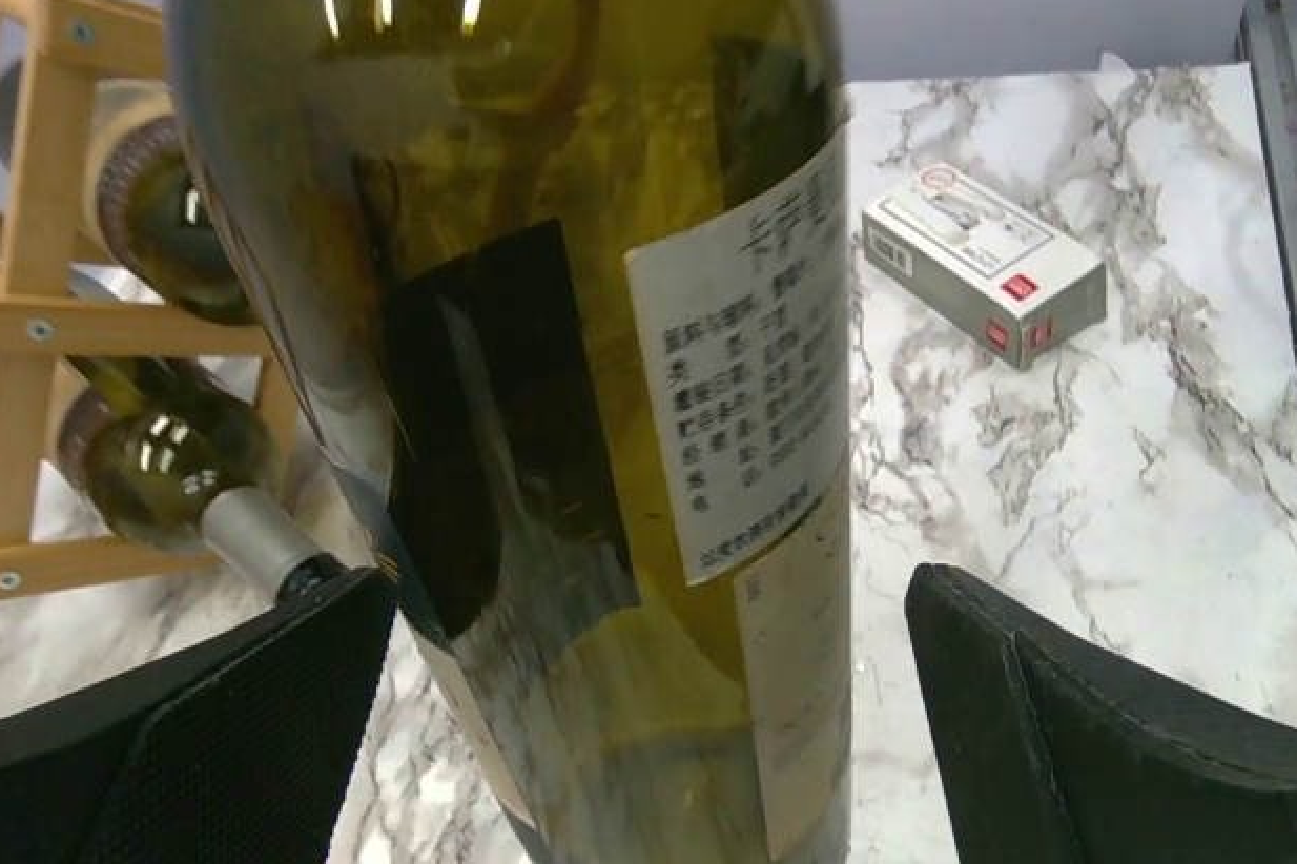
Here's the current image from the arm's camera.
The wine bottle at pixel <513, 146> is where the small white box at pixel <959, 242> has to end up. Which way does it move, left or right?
left
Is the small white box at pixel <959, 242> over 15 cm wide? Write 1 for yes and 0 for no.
0
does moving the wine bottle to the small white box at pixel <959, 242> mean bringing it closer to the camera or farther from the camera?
farther
